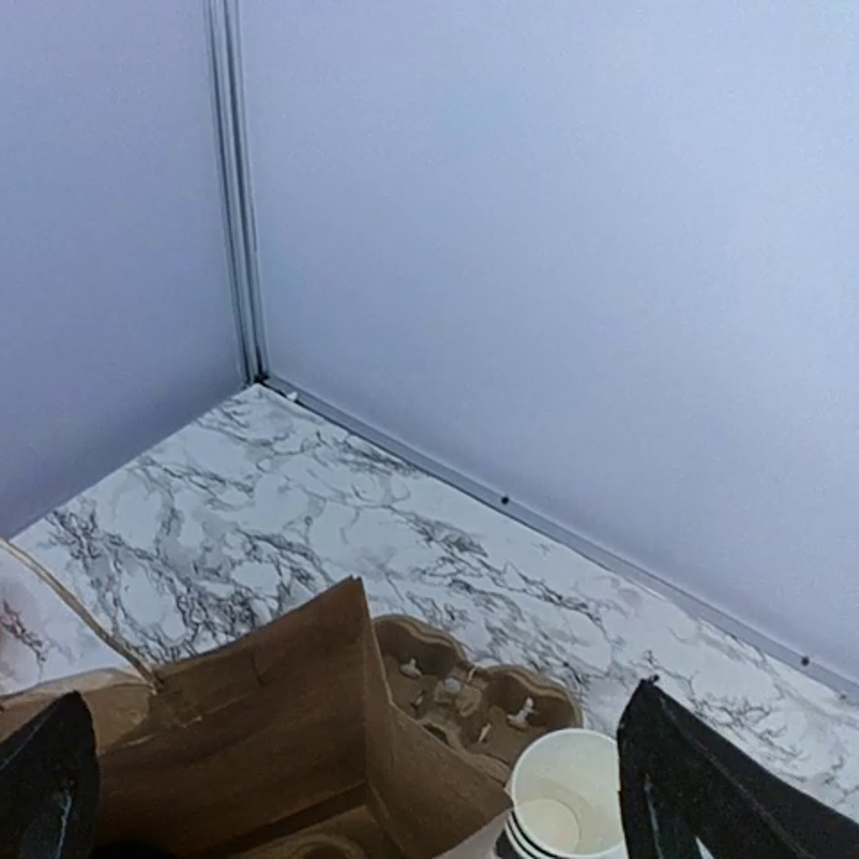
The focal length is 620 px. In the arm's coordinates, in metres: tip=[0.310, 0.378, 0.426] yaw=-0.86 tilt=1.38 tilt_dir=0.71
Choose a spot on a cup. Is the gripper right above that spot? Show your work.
Cup: at (564, 779)
Spot straight below the gripper: below the picture
Error right in the picture ≈ 0.139 m
Error up in the picture ≈ 0.095 m
Picture right, in the arm's axes = (cos(yaw), sin(yaw)) = (cos(-0.86), sin(-0.86)) = (0.652, -0.758)
Picture up, in the arm's axes = (-sin(yaw), cos(yaw)) = (0.758, 0.652)
Move = error right × picture right + error up × picture up = 0.139 × (0.652, -0.758) + 0.095 × (0.758, 0.652) = (0.163, -0.043) m
Goal = tip + move = (0.310, 0.378) + (0.163, -0.043) = (0.473, 0.335) m
Distance to move = √(0.163² + (-0.043)²) = 0.169 m
Lined up (within 0.02 m)? 0.169 ≥ 0.02, so no
